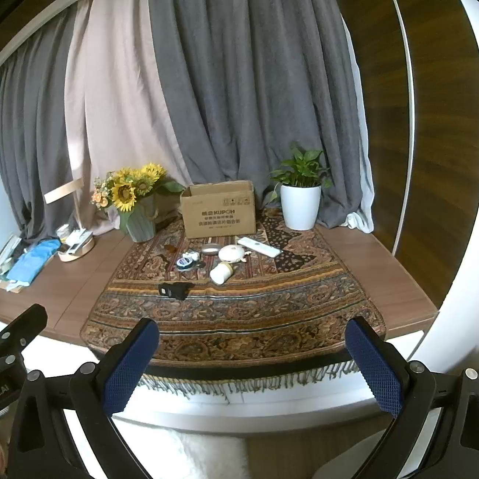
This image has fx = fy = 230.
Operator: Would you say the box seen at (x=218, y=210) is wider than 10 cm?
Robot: Yes.
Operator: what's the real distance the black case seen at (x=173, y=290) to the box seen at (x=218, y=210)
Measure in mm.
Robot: ~306 mm
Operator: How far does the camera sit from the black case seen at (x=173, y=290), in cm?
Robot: Somewhere near 49 cm.
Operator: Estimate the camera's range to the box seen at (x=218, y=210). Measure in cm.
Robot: Looks like 69 cm.
